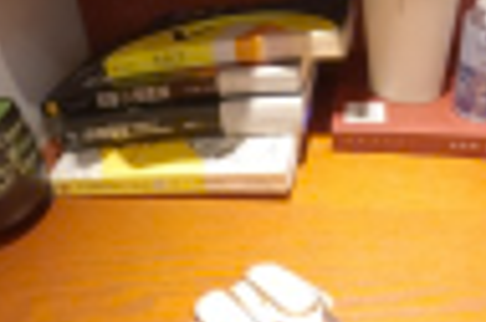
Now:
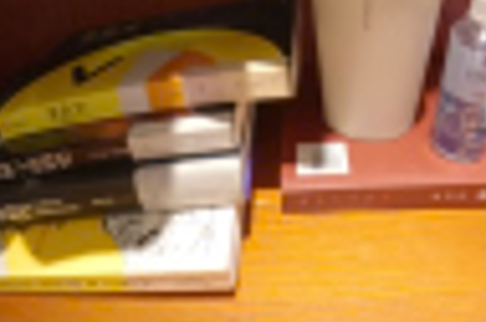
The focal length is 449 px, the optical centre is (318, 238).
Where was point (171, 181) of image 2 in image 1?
[248, 111]
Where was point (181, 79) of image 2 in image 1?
[261, 39]
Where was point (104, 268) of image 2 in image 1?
[188, 170]
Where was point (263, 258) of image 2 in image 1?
[314, 179]
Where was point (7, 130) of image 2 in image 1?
[115, 70]
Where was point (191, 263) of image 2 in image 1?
[258, 168]
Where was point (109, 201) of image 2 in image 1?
[198, 125]
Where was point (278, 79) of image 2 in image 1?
[334, 44]
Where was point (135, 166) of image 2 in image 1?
[221, 99]
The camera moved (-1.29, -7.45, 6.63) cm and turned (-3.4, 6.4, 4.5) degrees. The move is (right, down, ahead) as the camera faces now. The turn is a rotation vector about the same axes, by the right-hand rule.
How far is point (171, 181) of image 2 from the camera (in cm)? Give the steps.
In image 1: (248, 111)
Lens distortion: too large to triangulate
Depth by eye ~ 23.7 cm
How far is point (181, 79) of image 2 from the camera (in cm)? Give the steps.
In image 1: (261, 39)
Lens distortion: too large to triangulate
Depth by eye ~ 23.0 cm
